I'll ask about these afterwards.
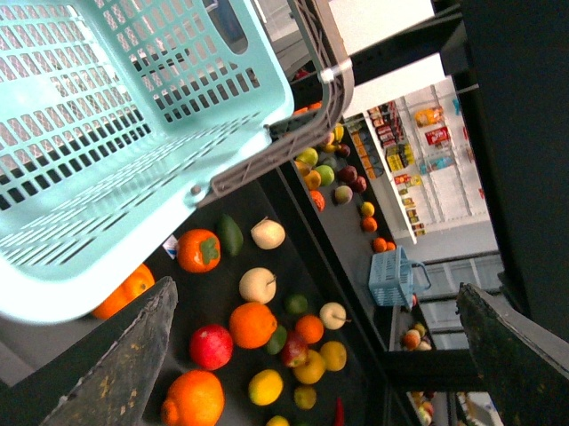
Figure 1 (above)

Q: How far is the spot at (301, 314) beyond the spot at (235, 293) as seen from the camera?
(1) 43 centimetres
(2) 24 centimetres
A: 2
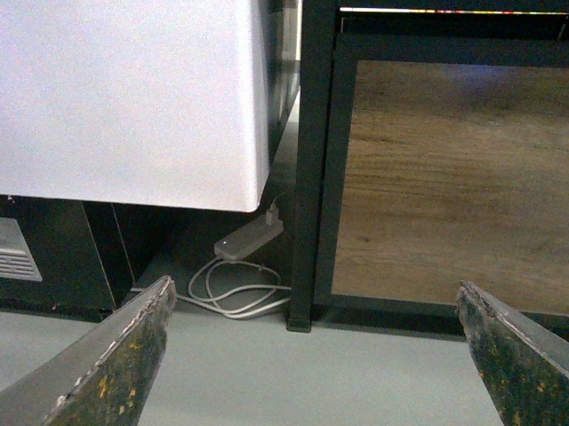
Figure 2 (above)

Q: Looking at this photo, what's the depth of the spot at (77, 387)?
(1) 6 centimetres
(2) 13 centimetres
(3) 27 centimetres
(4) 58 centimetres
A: 1
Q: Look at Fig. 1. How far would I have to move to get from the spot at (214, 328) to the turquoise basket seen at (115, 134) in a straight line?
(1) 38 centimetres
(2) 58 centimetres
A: 1
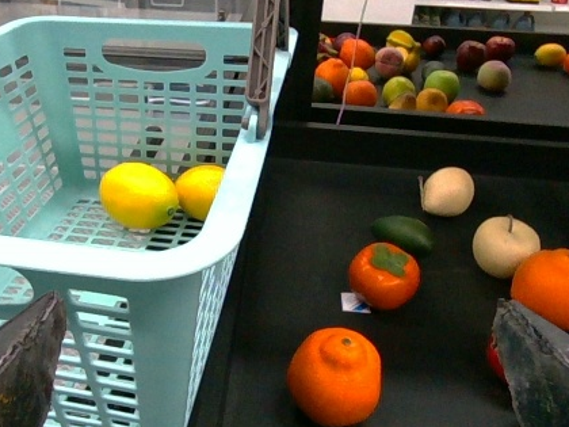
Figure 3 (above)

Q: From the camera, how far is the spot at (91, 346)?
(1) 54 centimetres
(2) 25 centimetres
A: 2
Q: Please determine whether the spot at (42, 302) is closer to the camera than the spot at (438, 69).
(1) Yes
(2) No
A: 1
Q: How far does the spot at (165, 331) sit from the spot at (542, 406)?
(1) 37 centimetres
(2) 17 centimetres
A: 2
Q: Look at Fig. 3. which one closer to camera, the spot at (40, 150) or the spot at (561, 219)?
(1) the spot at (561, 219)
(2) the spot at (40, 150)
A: 2
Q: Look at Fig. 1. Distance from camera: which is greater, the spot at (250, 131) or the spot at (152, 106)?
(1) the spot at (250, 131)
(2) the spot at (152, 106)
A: 2
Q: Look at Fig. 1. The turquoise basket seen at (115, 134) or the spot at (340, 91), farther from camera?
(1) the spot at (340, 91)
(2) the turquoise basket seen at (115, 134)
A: 2
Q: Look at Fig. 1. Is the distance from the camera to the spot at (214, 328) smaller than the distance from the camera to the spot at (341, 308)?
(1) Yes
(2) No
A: 1
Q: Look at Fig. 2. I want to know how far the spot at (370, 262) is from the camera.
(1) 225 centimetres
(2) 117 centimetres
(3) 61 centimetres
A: 3
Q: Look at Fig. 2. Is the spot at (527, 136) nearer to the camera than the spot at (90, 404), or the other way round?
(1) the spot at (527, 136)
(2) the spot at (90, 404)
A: 2
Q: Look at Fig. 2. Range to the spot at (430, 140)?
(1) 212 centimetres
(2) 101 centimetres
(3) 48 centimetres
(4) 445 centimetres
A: 3
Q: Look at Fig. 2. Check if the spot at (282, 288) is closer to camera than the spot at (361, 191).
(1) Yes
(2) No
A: 2
